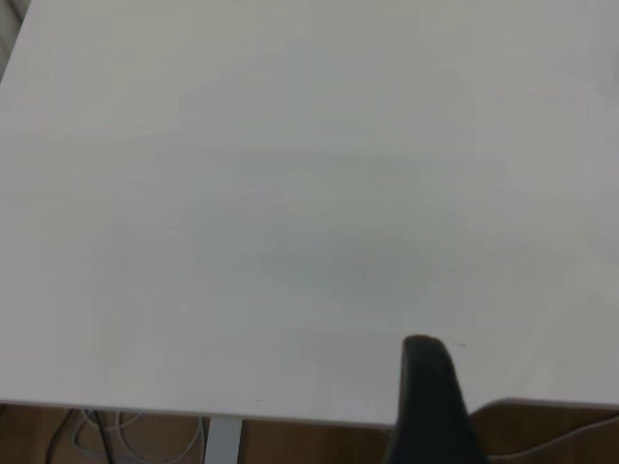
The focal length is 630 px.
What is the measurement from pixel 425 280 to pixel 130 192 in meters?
0.26

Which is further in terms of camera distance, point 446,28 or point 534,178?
point 446,28

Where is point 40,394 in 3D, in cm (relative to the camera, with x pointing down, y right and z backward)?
(11.8, -19.4, -46.5)

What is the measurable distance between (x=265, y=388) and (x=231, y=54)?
12.46 inches

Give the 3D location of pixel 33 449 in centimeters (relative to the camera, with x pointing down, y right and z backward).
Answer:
(43.0, -54.5, -127.0)

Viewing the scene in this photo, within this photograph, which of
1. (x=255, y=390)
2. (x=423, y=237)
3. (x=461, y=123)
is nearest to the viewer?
(x=255, y=390)

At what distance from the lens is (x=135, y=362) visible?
47.2cm

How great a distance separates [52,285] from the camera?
1.645 ft

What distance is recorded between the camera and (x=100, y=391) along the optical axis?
1.521ft

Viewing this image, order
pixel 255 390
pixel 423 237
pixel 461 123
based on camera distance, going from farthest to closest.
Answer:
pixel 461 123 > pixel 423 237 > pixel 255 390

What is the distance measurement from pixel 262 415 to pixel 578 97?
38.6 cm

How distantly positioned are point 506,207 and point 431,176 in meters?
0.07

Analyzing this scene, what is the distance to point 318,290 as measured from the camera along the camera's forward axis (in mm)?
492

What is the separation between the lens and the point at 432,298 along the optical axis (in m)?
0.49

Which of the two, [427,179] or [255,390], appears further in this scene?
[427,179]

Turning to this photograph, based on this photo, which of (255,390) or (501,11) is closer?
(255,390)

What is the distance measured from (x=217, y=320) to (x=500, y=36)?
373 mm

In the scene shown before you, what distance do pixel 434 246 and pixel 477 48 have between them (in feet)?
0.69

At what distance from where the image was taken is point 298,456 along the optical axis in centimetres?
122.3

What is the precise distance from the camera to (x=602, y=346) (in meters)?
0.46

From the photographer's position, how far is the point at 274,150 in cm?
55.1

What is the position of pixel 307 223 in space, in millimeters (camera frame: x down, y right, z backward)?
(-7, -2, -518)

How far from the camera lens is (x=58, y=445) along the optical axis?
127.0 centimetres
